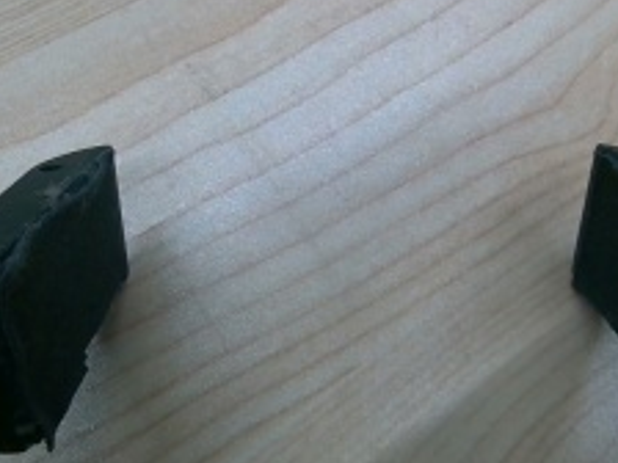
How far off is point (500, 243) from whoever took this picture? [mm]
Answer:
Its depth is about 103 millimeters.
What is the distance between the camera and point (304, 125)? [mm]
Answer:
Point (304, 125) sits about 112 millimeters away.
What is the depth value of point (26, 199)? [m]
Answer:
Depth: 0.074 meters.
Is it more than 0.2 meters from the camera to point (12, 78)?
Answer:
no
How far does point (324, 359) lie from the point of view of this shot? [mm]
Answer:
It's about 96 millimeters away.
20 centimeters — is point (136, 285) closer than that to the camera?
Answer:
yes
